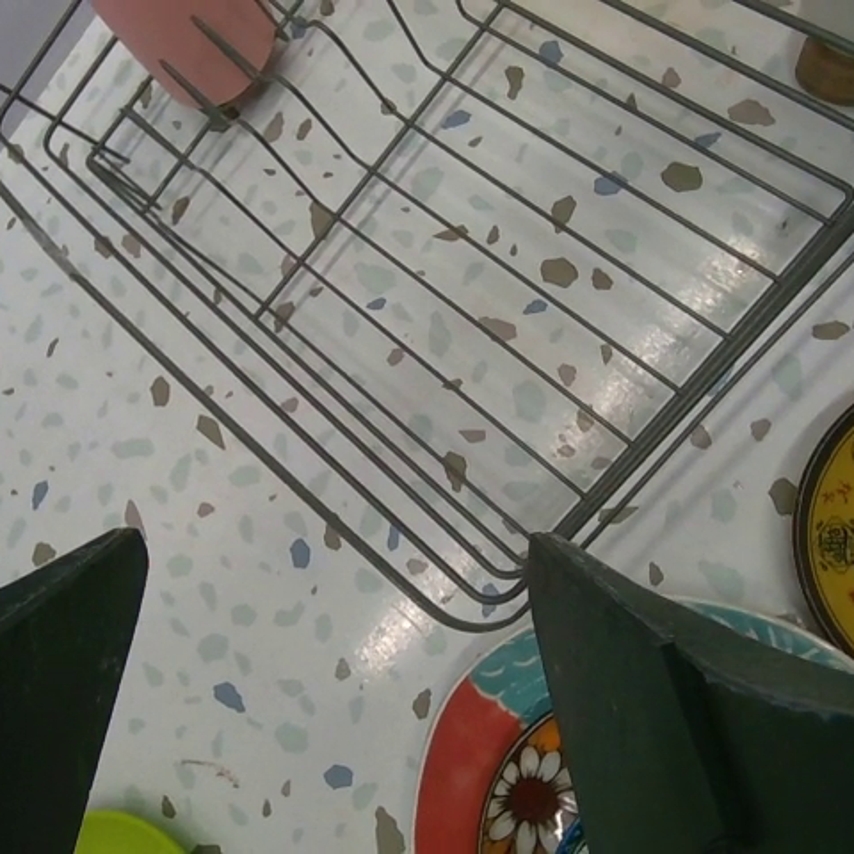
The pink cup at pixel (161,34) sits 31.6cm from the gripper's fingertips.
